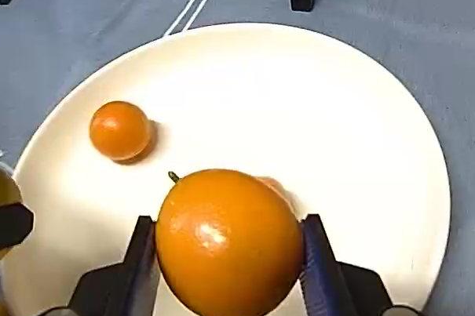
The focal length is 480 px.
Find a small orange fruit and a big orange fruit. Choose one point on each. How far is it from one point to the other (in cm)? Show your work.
Small orange fruit: pixel (122, 131), depth ~ 29.2 cm
Big orange fruit: pixel (228, 234), depth ~ 10.4 cm
Offset in the image plane ~ 6.8 cm
Depth offset = 29.2 - 10.4 = 18.8 cm
Total distance = sqrt(offset in the image plane**2 + depth offset**2) = sqrt(6.8**2 + 18.8**2) = 20.0 cm
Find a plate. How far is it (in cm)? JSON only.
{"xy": [293, 107], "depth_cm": 30.6}
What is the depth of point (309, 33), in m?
0.312
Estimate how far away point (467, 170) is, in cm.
25.6
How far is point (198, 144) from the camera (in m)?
0.307
